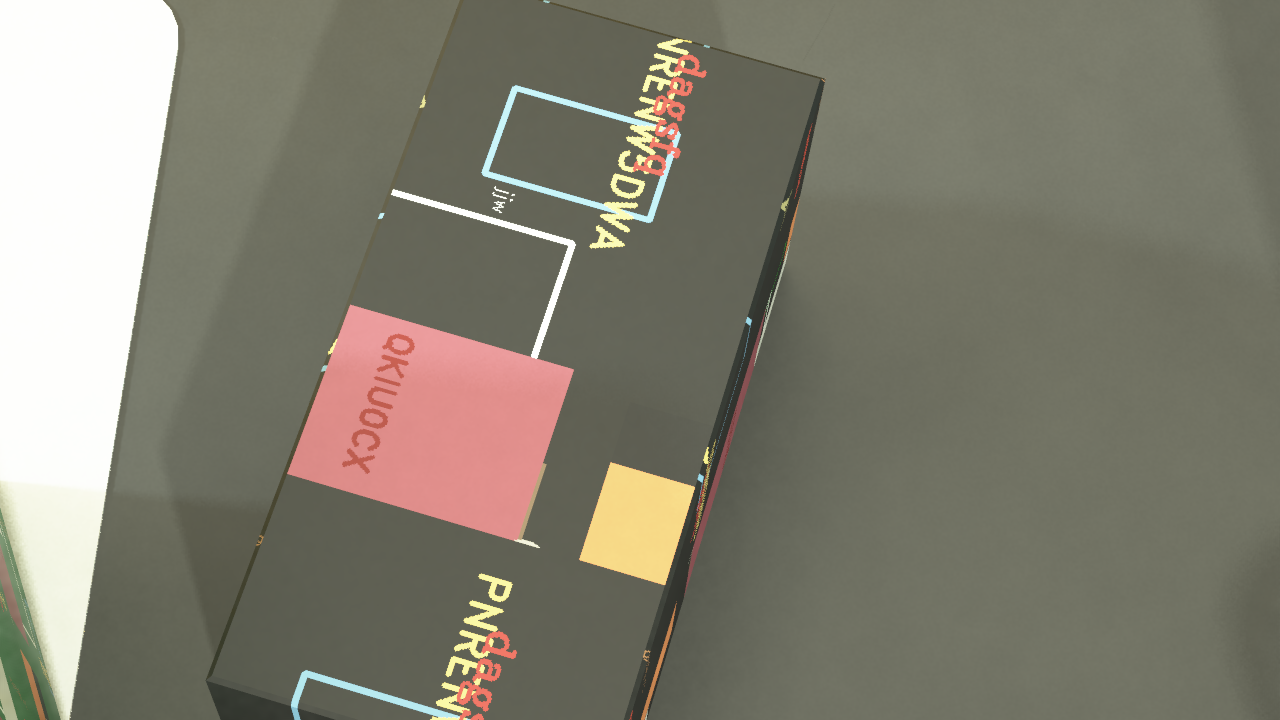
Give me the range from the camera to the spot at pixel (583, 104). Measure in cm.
44.3cm
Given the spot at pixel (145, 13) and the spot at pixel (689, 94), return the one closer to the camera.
The spot at pixel (689, 94)
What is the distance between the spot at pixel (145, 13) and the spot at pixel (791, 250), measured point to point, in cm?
13.6cm
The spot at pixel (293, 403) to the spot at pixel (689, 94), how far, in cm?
10.5cm
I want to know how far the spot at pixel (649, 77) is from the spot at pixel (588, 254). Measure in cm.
3.4cm
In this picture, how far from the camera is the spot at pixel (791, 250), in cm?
51.6cm
